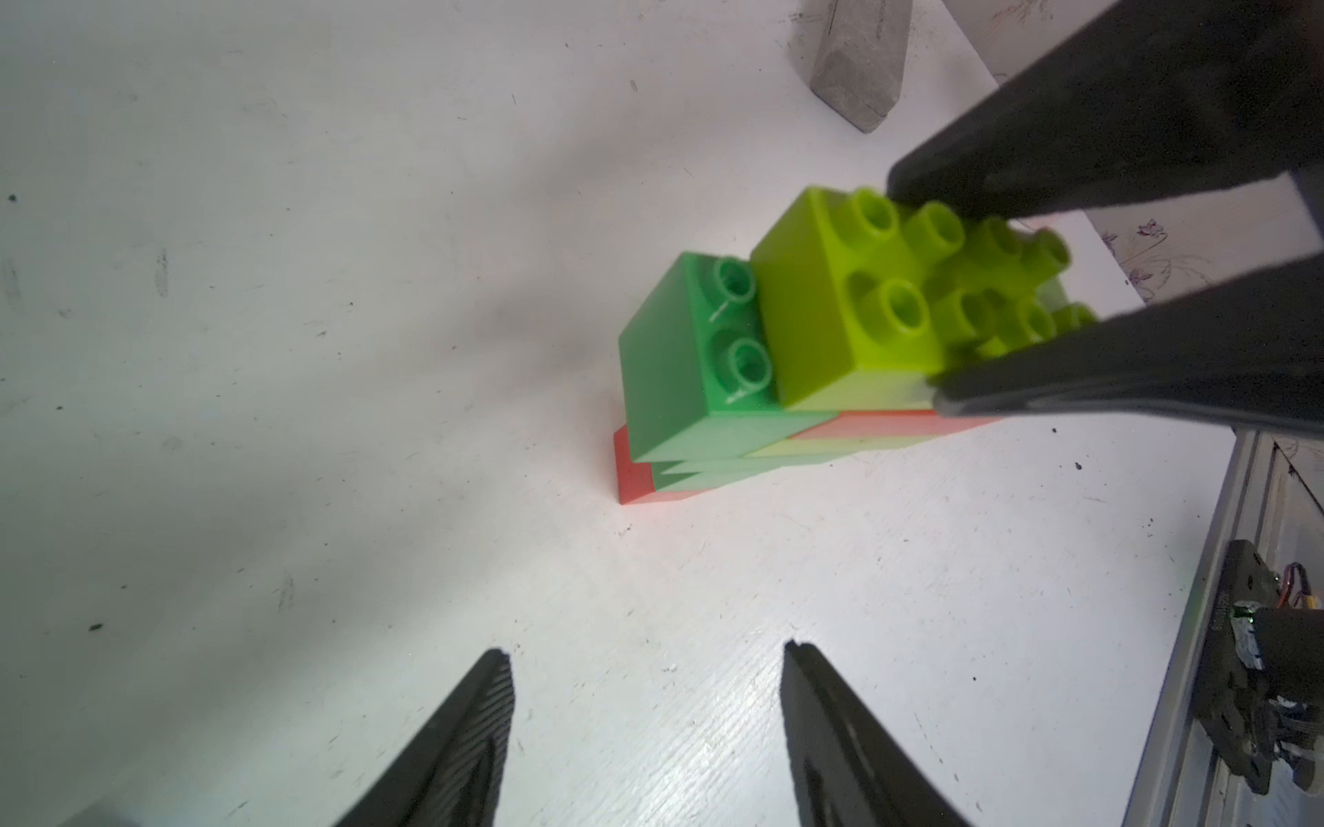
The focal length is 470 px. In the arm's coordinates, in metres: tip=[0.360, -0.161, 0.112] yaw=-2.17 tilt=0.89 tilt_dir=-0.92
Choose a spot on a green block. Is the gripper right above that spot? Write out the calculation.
Green block: at (894, 291)
Going straight down, the gripper lands at: (561, 634)
Gap right in the image: about 0.021 m
Gap up in the image: about 0.057 m
Image right, in the arm's axes = (cos(yaw), sin(yaw)) = (cos(-2.17), sin(-2.17)) = (-0.564, -0.826)
Image up, in the arm's axes = (-sin(yaw), cos(yaw)) = (0.826, -0.564)
Move = gap right * image right + gap up * image up = 0.021 * (-0.564, -0.826) + 0.057 * (0.826, -0.564) = (0.035, -0.049) m
Goal = tip + move = (0.360, -0.161) + (0.035, -0.049) = (0.395, -0.210) m
Length of the move = sqrt(0.035^2 + (-0.049)^2) = 0.060 m
Lined up (within 0.02 m)? 0.060 >= 0.02, so no
